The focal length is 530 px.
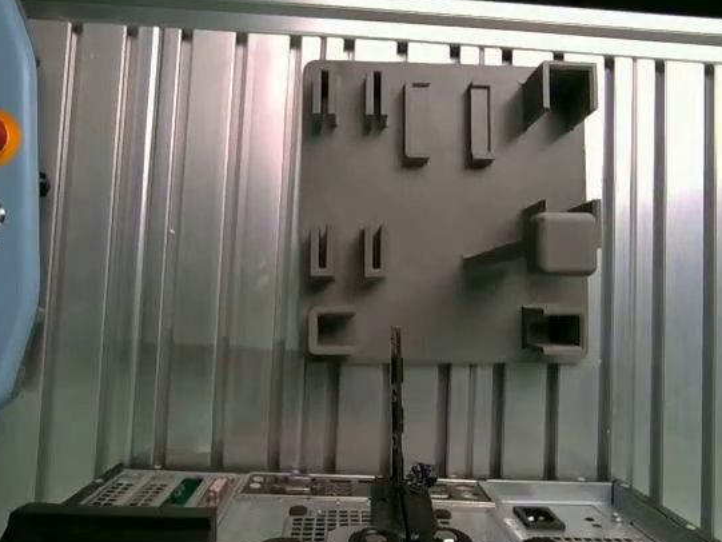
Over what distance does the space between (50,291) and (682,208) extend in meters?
0.465

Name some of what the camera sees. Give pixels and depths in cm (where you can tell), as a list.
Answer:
- ram (398, 399)
- holder plate (447, 152): 38.2 cm

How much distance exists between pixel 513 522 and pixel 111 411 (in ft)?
0.896

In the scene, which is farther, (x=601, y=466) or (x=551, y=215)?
(x=601, y=466)

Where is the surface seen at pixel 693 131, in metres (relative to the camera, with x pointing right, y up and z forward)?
(0.253, 0.106, 0.398)

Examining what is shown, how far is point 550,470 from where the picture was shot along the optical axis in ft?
1.236

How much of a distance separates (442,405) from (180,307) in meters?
0.199

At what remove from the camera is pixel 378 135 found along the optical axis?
1.250 feet

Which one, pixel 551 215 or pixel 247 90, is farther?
pixel 247 90

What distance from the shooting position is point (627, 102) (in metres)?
0.398

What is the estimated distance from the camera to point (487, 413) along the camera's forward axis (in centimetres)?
37.7

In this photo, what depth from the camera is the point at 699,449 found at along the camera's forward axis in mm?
381

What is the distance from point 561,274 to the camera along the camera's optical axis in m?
0.241

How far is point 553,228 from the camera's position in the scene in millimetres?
240

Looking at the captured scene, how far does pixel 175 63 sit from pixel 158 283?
0.160 meters

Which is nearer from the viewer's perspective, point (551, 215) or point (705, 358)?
point (551, 215)

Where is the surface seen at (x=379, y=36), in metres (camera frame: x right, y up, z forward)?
(0.014, 0.173, 0.393)

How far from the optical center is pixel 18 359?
1.089ft
